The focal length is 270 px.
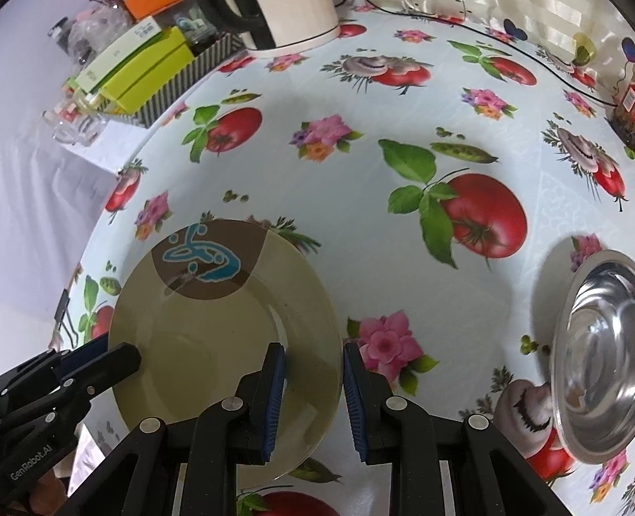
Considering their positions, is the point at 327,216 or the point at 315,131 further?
the point at 315,131

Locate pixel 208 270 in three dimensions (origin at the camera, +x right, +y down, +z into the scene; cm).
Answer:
(-6.0, 0.6, 14.4)

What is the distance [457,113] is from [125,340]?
0.312 metres

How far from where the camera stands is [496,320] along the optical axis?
136 millimetres

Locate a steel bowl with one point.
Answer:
(608,356)

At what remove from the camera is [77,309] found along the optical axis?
233 millimetres

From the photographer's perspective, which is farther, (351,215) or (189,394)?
(351,215)

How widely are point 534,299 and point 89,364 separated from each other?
269mm

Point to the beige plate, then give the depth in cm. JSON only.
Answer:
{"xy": [221, 347], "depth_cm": 13.3}

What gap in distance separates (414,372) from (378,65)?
0.992 feet

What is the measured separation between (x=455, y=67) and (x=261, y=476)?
1.293 ft

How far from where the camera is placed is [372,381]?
88 mm

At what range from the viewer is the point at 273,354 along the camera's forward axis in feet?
0.342

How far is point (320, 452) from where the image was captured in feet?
0.435

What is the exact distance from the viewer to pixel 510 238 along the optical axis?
0.151 m

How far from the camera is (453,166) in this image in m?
0.179

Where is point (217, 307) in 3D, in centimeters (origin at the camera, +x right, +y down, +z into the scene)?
(-5.4, 2.6, 14.0)

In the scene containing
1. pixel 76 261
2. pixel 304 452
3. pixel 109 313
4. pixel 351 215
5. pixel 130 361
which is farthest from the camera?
pixel 76 261

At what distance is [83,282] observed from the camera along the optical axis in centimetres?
24.4
